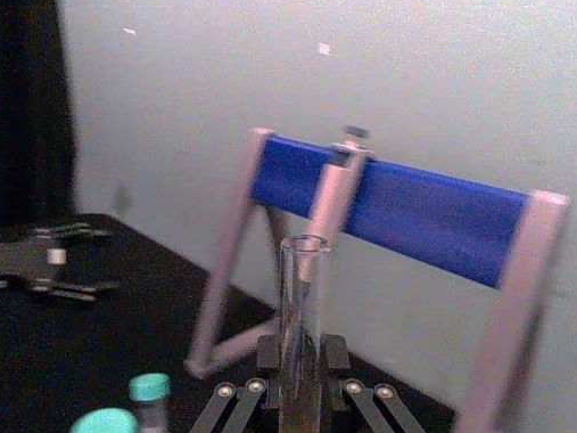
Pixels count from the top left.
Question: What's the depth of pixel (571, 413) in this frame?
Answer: 41.1 cm.

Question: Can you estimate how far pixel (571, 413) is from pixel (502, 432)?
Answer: 6.4 cm.

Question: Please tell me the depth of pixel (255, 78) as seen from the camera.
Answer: 60.2 cm.

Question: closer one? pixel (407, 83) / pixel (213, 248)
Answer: Pixel (407, 83).

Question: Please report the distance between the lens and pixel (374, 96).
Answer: 48.6 cm.

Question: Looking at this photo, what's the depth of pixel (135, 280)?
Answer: 69.3 cm.

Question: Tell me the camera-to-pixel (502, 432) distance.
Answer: 41.8 cm.

